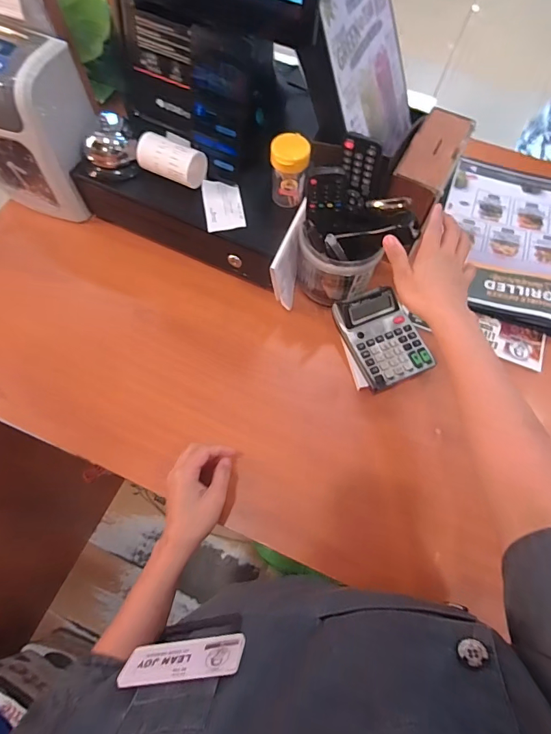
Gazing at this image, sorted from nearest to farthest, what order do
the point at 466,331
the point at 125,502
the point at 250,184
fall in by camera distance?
the point at 466,331, the point at 250,184, the point at 125,502

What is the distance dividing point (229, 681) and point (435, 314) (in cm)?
34.7

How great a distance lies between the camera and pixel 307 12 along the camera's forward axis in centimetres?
37.5

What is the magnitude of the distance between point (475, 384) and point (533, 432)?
5.9 cm

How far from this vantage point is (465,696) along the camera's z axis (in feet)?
0.692

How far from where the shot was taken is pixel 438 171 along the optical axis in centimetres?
50.5

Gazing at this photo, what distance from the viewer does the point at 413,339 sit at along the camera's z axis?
54.3 centimetres

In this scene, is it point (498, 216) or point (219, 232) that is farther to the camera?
point (498, 216)

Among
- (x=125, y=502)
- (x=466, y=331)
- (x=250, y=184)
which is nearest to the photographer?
(x=466, y=331)

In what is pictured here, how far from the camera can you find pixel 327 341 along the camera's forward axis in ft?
1.885

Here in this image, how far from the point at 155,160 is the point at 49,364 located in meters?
0.312

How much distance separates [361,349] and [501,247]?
0.308 m

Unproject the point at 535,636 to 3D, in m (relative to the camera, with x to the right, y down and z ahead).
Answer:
(0.167, 0.173, 0.253)

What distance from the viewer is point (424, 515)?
0.490 meters

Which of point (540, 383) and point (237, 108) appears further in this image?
point (540, 383)

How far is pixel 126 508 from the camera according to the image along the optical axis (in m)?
1.342

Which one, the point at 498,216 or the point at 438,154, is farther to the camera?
the point at 498,216

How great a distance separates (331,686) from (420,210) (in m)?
0.496

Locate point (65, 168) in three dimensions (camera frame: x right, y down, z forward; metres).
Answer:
(-0.301, -0.285, 0.567)

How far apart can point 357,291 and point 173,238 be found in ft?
0.955

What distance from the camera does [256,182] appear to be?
2.086 ft

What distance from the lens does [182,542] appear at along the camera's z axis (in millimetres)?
413

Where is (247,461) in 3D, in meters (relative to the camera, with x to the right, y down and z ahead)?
(-0.036, 0.122, 0.509)
